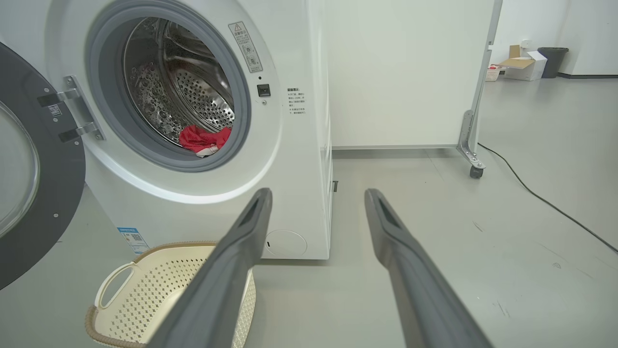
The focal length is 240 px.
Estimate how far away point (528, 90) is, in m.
1.875
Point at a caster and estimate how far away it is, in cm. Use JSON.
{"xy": [475, 170], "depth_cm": 88.8}
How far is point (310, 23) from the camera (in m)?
0.335
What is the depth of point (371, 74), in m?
0.888
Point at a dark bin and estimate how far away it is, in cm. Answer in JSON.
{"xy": [554, 53], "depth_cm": 208.0}
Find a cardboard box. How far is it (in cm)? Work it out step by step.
Pixel: (524, 66)
Opposite edges: (507, 59), (542, 71)
Apparent size = √((542 − 507)² + (71 − 59)²) = 37 px
Physical size ≈ 33.5 cm
Distance = focal length × physical size ÷ apparent size = 240 × 33.5 ÷ 37 = 217.3 cm
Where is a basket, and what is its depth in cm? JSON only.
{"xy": [123, 322], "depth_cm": 44.1}
